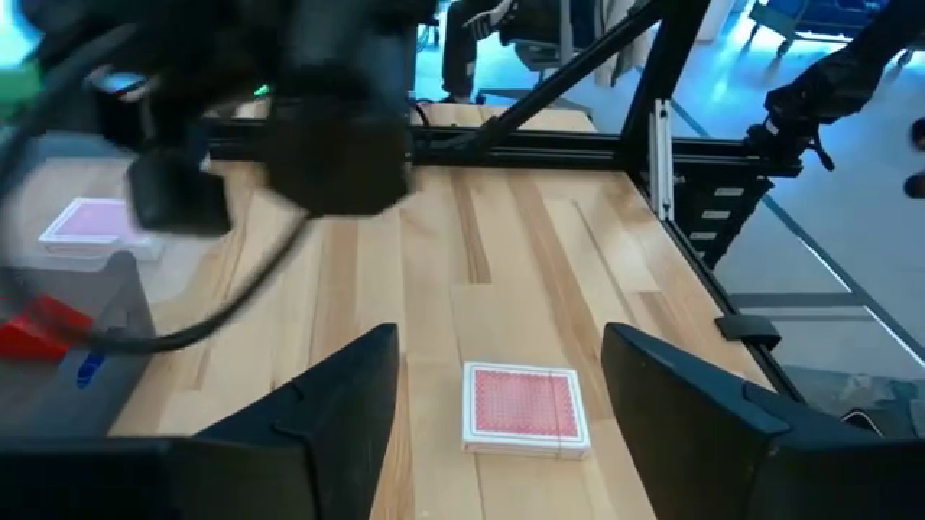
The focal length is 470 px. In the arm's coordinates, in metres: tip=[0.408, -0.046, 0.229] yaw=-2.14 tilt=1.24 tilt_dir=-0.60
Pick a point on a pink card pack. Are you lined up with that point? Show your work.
Pink card pack: pixel (523, 408)
Going straight down, the gripper lands: below the image
Error right in the image ≈ 0.050 m
Error up in the image ≈ 0.129 m
Image right, in the arm's axes = (cos(yaw), sin(yaw)) = (cos(-2.14), sin(-2.14)) = (-0.539, -0.842)
Image up, in the arm's axes = (-sin(yaw), cos(yaw)) = (0.842, -0.539)
Move = error right × image right + error up × image up = 0.050 × (-0.539, -0.842) + 0.129 × (0.842, -0.539) = (0.082, -0.112) m
Goal = tip + move = (0.408, -0.046) + (0.082, -0.112) = (0.490, -0.158) m
Distance to move = √(0.082² + (-0.112)²) = 0.139 m
Lined up (within 0.02 m)? 0.139 ≥ 0.02, so no
